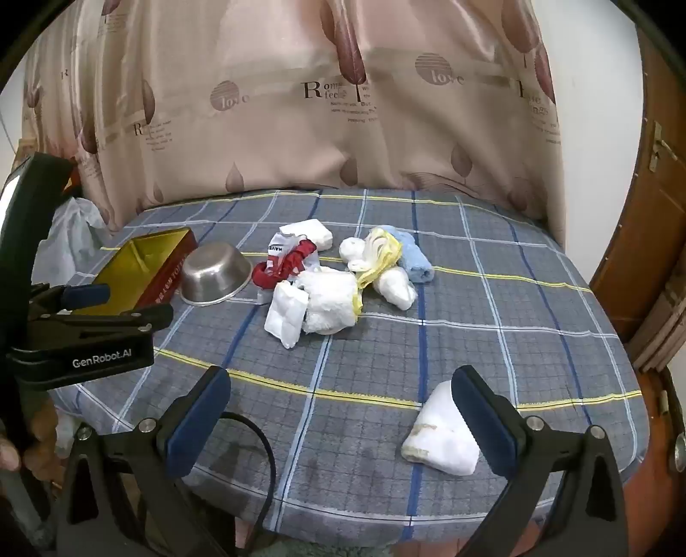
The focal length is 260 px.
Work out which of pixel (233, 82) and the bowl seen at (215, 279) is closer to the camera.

The bowl seen at (215, 279).

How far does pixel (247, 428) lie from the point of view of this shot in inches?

8.2 inches from the camera.

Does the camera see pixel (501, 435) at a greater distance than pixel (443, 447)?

No.

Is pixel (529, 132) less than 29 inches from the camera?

Yes.

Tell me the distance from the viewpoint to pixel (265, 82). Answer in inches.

Approximately 17.3 inches.

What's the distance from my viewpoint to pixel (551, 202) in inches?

It's 17.4 inches away.

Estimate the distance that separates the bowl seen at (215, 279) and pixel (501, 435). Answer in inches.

About 14.3 inches, straight-line.

